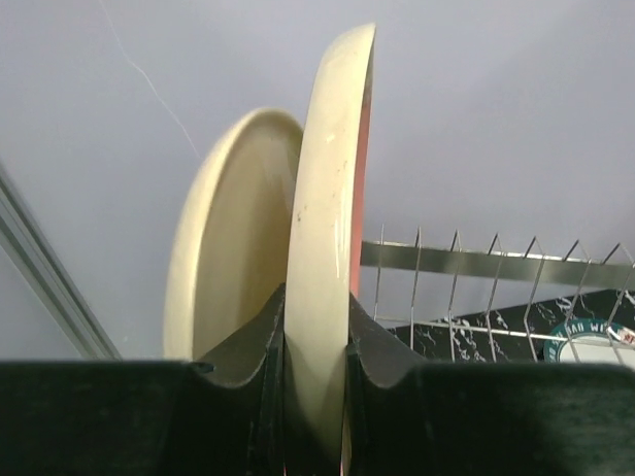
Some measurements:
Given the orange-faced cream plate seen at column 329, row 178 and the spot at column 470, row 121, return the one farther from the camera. spot at column 470, row 121
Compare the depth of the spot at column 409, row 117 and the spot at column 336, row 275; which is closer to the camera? spot at column 336, row 275
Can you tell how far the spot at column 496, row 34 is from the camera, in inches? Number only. 16.5
